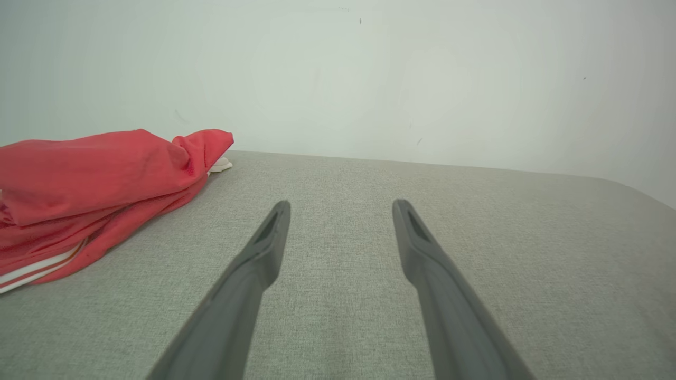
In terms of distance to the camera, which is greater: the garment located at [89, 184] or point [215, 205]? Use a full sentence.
Of the garment located at [89, 184] and point [215, 205], the more distant from the viewpoint is point [215, 205].
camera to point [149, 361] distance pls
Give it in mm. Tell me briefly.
Point [149, 361] is at a depth of 169 mm.
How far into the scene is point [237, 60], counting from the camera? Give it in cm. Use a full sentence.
Seen from the camera, point [237, 60] lies at a depth of 55.5 cm.
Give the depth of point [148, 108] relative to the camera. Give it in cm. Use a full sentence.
In this image, the depth of point [148, 108] is roughly 59.7 cm.
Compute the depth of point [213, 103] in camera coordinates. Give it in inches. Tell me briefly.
The range from the camera to point [213, 103] is 23.5 in.
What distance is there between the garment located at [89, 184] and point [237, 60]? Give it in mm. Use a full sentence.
The distance of the garment located at [89, 184] from point [237, 60] is about 453 mm.
